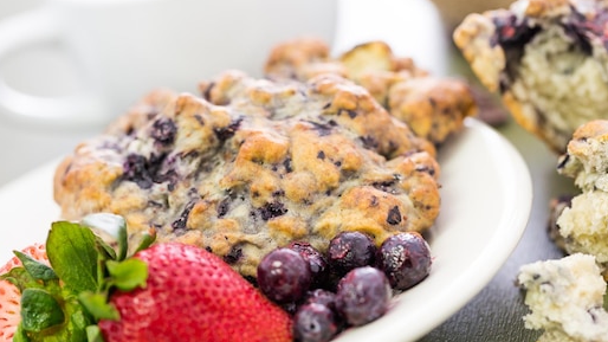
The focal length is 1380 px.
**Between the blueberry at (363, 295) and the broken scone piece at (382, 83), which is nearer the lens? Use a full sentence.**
Between the broken scone piece at (382, 83) and the blueberry at (363, 295), the lens is nearest to the blueberry.

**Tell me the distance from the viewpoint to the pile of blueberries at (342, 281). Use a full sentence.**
The estimated depth of the pile of blueberries at (342, 281) from the camera is 29.9 centimeters.

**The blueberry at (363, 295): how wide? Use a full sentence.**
A grasp on the blueberry at (363, 295) requires a jaw opening of about 1.3 centimeters.

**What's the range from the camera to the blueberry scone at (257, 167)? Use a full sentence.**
In camera coordinates, the blueberry scone at (257, 167) has a depth of 32.8 centimeters.

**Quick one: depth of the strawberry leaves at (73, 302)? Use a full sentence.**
The strawberry leaves at (73, 302) is at a depth of 29.5 centimeters.

